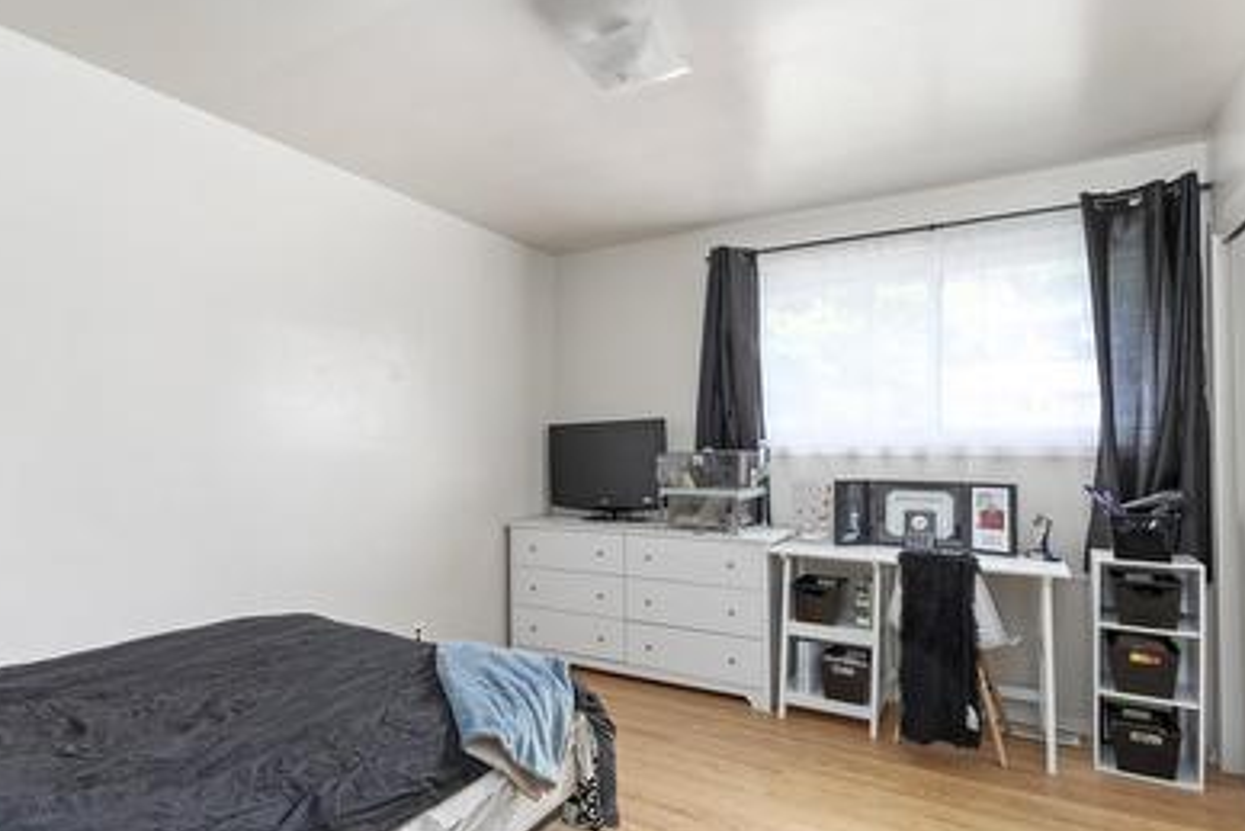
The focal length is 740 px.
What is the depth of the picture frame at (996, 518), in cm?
332.2
